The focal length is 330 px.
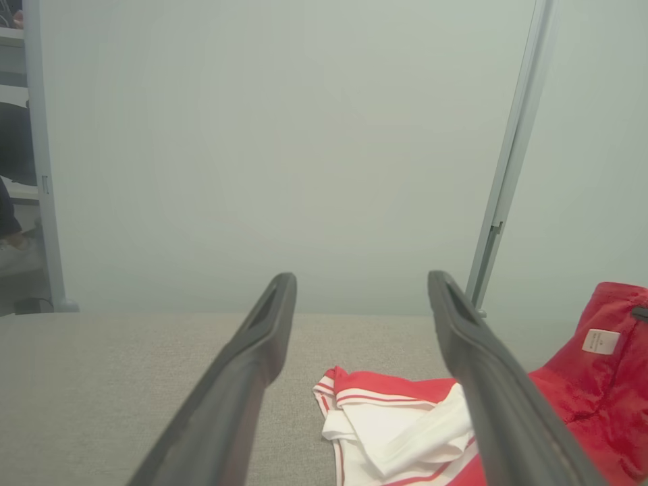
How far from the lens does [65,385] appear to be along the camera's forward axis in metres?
0.332

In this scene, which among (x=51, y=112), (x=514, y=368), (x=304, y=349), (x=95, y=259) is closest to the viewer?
(x=514, y=368)

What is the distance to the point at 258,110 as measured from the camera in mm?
673

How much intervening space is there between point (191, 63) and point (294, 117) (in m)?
0.201

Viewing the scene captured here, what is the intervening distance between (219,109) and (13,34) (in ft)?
1.193

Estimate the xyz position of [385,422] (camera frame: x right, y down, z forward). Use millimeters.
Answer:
(53, 159, 278)

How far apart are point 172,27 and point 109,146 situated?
0.792 ft

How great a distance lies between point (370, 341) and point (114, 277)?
1.855ft

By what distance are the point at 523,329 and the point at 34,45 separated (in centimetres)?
95.7

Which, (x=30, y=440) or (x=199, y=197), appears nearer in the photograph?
(x=30, y=440)

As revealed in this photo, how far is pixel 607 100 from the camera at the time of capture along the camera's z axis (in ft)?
2.464

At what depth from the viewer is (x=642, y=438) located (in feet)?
0.781

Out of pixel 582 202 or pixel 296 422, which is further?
pixel 582 202

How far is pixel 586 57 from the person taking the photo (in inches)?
28.46

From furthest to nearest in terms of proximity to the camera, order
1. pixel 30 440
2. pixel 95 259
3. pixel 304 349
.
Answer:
pixel 95 259 > pixel 304 349 > pixel 30 440

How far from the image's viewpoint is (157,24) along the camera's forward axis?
2.017 feet

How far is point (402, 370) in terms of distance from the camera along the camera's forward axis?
0.380 m

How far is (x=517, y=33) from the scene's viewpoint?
704 millimetres

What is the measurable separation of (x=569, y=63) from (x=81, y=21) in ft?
3.287

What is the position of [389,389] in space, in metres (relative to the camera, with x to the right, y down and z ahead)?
(0.066, 0.147, 0.319)

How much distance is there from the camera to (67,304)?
72.4 centimetres

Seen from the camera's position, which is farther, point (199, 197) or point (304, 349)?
point (199, 197)

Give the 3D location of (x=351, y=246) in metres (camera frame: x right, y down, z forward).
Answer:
(0.065, 0.008, 0.769)
